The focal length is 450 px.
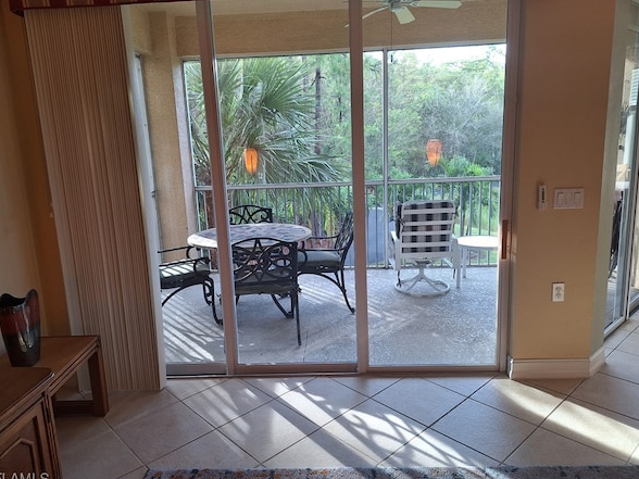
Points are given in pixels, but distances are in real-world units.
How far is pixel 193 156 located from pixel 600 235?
7.90 feet

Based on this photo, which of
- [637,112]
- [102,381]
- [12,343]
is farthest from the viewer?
[637,112]

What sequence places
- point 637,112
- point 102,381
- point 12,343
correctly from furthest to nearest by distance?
point 637,112
point 102,381
point 12,343

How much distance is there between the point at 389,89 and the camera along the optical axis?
2735 mm

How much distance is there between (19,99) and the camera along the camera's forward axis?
2354mm

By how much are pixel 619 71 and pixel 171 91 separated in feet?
8.40

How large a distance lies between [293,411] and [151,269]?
110 centimetres

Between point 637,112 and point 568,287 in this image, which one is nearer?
point 568,287

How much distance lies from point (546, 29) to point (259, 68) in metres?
1.55

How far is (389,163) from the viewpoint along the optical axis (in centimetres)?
293

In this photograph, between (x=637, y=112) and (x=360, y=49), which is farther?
(x=637, y=112)

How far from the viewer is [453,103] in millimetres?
2747

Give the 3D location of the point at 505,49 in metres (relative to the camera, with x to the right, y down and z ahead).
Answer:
(1.00, -1.02, 2.42)

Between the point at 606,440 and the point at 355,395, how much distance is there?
120 centimetres

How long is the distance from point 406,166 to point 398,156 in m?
0.12

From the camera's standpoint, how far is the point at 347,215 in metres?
2.82

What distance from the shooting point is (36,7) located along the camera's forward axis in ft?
7.07

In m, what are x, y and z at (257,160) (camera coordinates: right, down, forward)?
(-0.39, -0.49, 2.76)

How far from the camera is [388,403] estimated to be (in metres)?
2.43

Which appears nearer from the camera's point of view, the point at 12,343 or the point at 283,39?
the point at 12,343

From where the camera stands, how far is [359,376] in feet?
8.94

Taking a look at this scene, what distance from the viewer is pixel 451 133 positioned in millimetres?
2794

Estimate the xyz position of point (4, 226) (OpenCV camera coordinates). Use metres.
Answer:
(-1.60, -0.07, 2.26)
